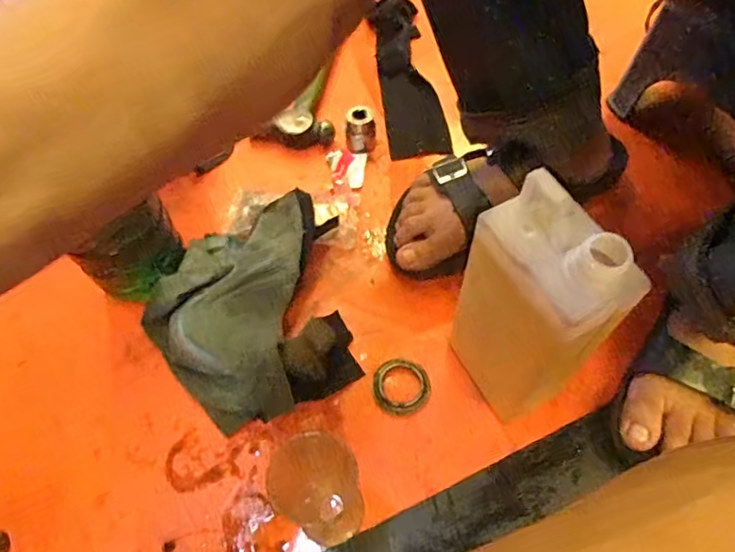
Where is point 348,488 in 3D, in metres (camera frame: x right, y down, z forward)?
(-0.015, 0.169, 0.426)

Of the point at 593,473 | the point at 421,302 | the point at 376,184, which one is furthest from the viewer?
the point at 376,184

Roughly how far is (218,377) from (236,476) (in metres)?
0.082

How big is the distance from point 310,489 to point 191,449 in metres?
0.106

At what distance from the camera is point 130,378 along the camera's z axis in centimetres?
47.8

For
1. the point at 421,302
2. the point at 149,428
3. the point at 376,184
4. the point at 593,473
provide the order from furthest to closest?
1. the point at 376,184
2. the point at 421,302
3. the point at 149,428
4. the point at 593,473

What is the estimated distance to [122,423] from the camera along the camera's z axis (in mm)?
458

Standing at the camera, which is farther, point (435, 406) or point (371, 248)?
point (371, 248)

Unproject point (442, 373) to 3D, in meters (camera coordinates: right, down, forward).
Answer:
(0.067, 0.086, 0.470)

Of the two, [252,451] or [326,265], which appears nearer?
[252,451]

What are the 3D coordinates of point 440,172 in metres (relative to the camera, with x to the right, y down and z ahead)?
(0.071, -0.101, 0.519)

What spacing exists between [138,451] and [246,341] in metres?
0.134

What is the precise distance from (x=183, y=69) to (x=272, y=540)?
35.8 centimetres

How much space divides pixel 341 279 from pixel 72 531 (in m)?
0.296

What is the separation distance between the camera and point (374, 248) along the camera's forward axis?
53.6 centimetres

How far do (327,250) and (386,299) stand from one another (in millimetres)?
79

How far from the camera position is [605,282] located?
27.5 cm

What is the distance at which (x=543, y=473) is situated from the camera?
16.84 inches

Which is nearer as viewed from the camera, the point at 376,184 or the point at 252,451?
the point at 252,451

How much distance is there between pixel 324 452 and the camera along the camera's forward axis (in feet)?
1.446

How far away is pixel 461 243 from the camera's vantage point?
506 millimetres

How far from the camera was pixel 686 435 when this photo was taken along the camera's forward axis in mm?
408

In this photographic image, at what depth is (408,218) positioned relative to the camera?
0.514 meters
